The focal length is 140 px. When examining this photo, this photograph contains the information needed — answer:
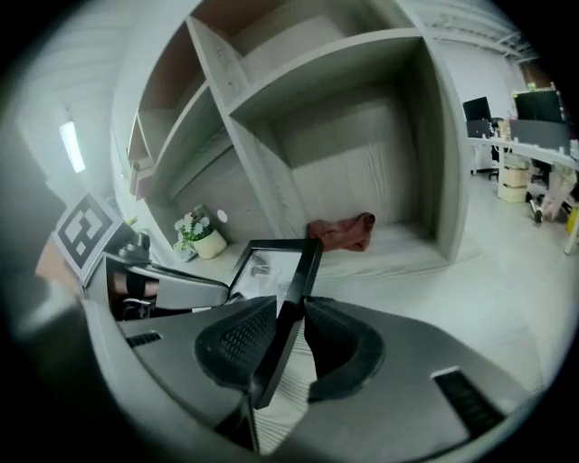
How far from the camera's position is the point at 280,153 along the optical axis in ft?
0.830

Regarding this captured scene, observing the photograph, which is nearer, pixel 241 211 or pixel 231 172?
pixel 231 172

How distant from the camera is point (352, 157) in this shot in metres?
0.228

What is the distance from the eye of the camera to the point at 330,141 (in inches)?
8.94

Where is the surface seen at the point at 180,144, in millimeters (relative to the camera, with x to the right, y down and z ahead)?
(-255, -199, 238)

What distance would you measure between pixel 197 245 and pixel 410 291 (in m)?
0.578

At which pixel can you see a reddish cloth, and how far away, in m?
[342, 230], 0.259 m

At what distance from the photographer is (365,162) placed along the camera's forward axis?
222 millimetres

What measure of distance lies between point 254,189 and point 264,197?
0.061 ft

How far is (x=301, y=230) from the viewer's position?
29.2 cm

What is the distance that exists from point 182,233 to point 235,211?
212 mm

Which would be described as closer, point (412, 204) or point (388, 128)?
point (388, 128)

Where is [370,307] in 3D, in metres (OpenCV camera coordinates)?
(0.098, 0.094, 0.136)

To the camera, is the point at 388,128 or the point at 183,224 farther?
the point at 183,224

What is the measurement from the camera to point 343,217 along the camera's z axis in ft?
0.963

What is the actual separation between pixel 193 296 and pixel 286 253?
0.102 metres

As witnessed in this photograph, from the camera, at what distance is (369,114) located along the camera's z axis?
17.5 cm

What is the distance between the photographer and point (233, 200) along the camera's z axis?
0.401 meters
